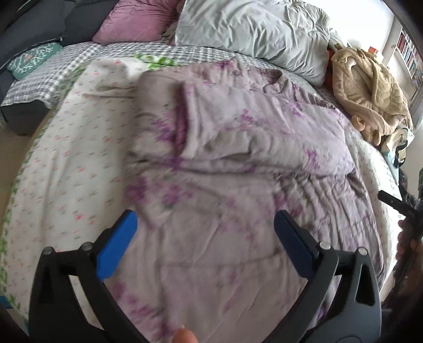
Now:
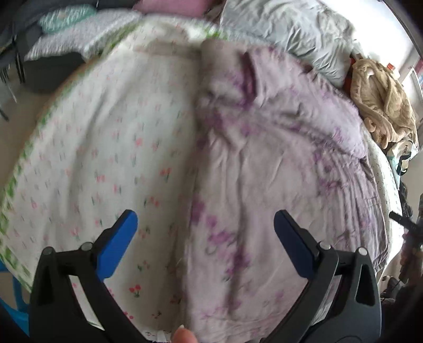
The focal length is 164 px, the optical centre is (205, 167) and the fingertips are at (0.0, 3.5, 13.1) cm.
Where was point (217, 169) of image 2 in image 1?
[133, 253]
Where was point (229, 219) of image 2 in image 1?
[149, 297]
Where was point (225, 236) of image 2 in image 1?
[148, 310]
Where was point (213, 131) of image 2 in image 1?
[133, 205]
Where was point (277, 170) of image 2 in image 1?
[211, 240]
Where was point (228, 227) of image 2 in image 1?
[149, 303]
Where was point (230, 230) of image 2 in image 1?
[152, 306]
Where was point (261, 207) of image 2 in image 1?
[185, 286]
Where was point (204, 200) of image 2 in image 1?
[124, 281]
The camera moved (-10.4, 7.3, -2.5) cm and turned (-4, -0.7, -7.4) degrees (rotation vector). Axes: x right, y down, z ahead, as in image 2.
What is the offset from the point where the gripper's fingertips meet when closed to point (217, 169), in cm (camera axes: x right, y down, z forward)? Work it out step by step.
Match in image 1: (133, 253)
Lens distortion: too large to triangulate
Depth ≈ 18.7 cm
Right of the camera = (x - centre x) · depth / focal length = (217 - 205) · 18.7 / 164 = 1.4 cm
Down from the camera = (y - centre y) · depth / focal length = (169 - 167) · 18.7 / 164 = 0.2 cm
Offset = (right, down, depth) - fingertips = (1.4, 0.2, 18.7) - (0.0, 3.5, 13.1) = (1.4, -3.3, 5.6) cm
Would closing now pinch that exact spot? no
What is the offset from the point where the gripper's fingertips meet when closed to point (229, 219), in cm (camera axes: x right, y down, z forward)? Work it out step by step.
Match in image 1: (149, 297)
Lens distortion: too large to triangulate
Depth ≈ 16.5 cm
Right of the camera ≈ 2.5 cm
Down from the camera ≈ 5.5 cm
Offset = (right, down, depth) - fingertips = (2.5, 5.5, 16.5) - (0.0, 3.5, 13.1) = (2.5, 2.0, 3.4) cm
Would closing now pinch that exact spot? no
